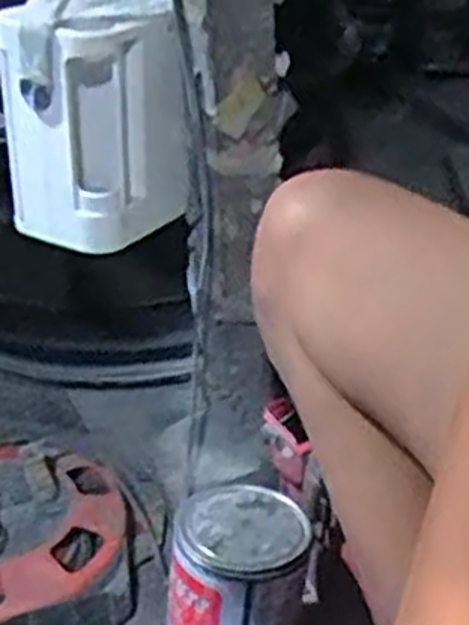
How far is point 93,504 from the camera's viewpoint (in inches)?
30.66

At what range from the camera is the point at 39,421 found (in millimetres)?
979

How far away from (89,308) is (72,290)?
27mm

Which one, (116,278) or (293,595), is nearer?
(293,595)

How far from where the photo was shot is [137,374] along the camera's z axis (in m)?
1.045

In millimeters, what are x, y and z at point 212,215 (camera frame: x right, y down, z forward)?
(-16, -73, 730)

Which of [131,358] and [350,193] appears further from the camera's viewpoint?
[131,358]

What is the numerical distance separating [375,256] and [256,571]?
0.266 m

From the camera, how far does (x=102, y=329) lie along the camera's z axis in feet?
3.370

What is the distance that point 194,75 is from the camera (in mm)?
695

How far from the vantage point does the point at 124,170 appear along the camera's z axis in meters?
0.706

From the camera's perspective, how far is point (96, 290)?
1.012 m

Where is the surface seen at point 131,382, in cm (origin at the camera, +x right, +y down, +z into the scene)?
(-11.4, 7.8, 104.8)

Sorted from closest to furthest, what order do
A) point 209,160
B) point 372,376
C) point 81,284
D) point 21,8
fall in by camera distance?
1. point 372,376
2. point 21,8
3. point 209,160
4. point 81,284

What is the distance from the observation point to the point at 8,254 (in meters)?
0.981

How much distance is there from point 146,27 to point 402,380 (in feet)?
1.036

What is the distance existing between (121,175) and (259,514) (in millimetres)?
275

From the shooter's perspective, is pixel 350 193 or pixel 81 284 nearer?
pixel 350 193

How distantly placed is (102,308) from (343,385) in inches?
21.03

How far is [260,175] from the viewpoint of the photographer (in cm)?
72.7

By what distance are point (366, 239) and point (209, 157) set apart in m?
0.220

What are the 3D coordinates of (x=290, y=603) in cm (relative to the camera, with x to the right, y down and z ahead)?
(4.3, 22.3, 70.7)

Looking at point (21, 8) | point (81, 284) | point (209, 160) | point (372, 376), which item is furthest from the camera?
point (81, 284)
